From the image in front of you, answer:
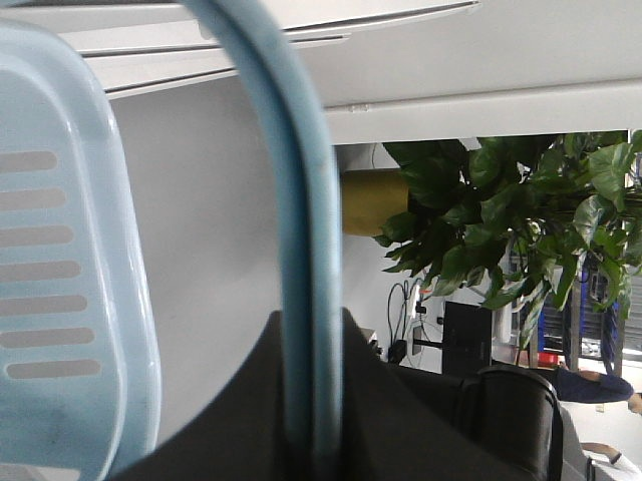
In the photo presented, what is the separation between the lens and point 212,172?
4.613 ft

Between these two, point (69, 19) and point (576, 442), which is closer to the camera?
point (69, 19)

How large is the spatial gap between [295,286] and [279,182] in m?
0.02

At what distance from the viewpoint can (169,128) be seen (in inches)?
49.35

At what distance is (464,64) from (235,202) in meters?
0.75

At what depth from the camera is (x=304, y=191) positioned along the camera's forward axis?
0.08 m

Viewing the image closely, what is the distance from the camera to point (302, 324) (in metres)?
0.08

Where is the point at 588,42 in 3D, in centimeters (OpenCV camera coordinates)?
(64.9, -41.4, 115.3)

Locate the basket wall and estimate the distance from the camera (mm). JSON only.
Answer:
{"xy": [60, 251], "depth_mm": 232}

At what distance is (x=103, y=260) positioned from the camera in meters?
0.24

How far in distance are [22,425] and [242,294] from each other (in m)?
1.30

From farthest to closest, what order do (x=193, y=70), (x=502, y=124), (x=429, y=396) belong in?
(x=502, y=124), (x=193, y=70), (x=429, y=396)

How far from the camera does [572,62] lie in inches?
47.37

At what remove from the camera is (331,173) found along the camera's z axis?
0.258 feet

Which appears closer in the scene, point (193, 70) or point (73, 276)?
point (73, 276)

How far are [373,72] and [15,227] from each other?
119.3 centimetres

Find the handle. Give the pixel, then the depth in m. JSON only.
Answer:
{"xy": [306, 251], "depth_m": 0.080}

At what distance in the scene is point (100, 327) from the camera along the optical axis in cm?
24.1

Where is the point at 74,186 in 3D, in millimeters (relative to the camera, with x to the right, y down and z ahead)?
(-106, -15, 226)
